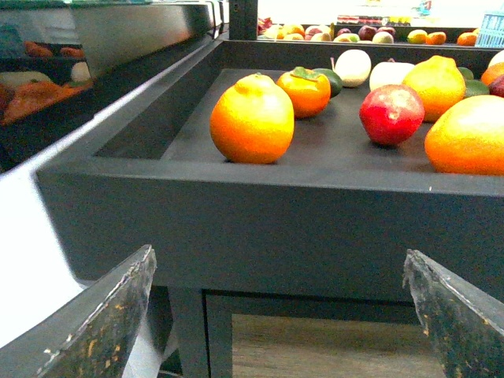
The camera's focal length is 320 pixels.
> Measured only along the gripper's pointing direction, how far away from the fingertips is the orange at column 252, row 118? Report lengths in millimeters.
about 203 mm
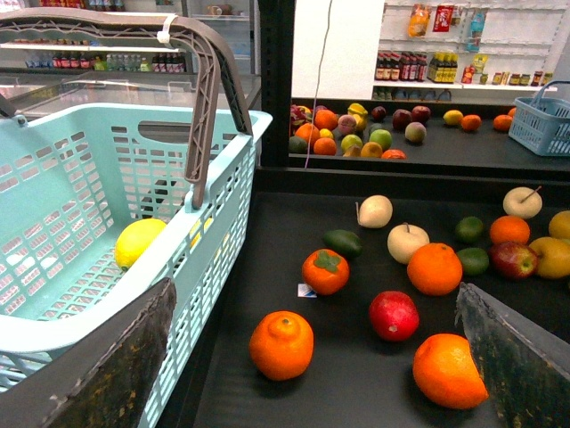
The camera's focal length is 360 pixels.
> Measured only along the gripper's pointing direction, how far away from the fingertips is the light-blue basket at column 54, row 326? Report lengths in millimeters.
about 36 mm
